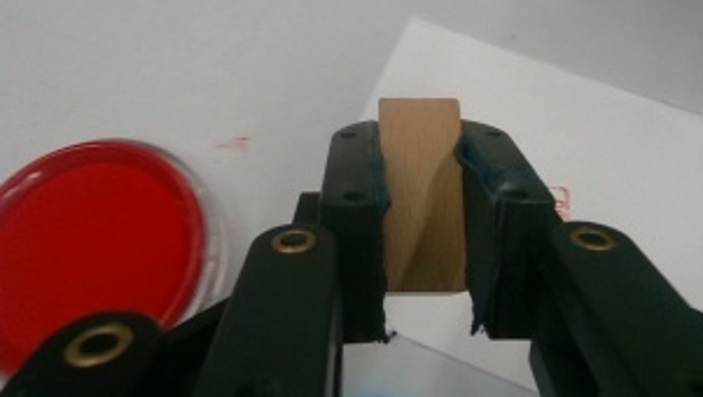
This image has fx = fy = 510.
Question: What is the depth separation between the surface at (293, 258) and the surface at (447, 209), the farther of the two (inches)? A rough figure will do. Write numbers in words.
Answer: One inch.

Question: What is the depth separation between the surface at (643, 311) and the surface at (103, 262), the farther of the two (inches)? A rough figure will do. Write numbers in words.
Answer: Four inches.

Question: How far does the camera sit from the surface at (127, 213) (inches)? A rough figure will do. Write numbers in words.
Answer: Six inches.

